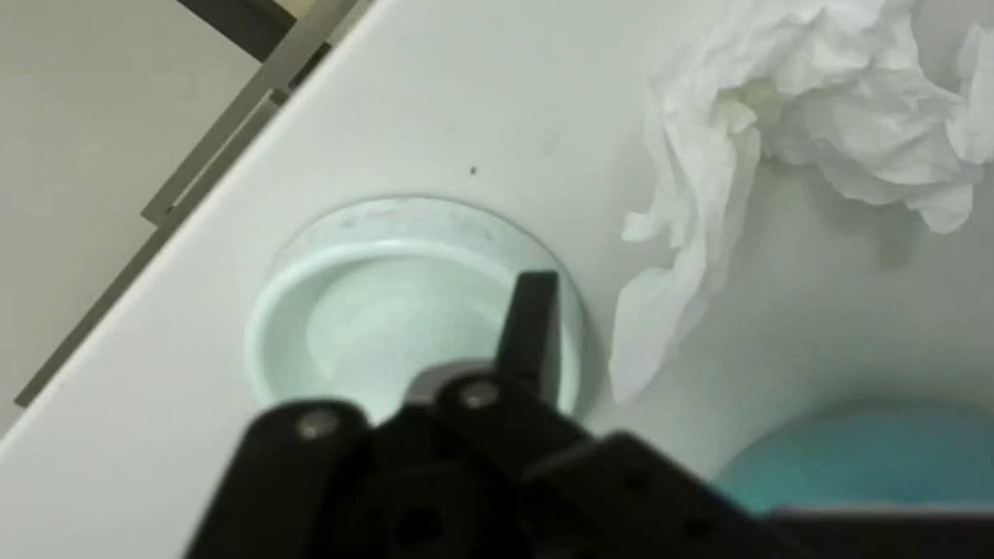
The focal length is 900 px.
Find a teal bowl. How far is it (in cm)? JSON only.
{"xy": [919, 461], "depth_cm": 24.9}
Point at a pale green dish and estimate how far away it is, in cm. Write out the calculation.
Pixel: (383, 302)
Edges: (250, 315), (580, 299)
Size in pixels = sqrt((580 - 250)^2 + (315 - 299)^2) = 330 px
Real size: about 9.3 cm
Distance from the camera = focal length * real size / size in pixels = 900 * 9.3 / 330 = 25.4 cm
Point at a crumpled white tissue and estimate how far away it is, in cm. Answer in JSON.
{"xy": [820, 84], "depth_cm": 21.0}
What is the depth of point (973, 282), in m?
0.28
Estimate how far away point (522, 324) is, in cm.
13.6
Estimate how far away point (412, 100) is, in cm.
24.1
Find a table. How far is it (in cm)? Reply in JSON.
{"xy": [525, 68], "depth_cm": 23.8}
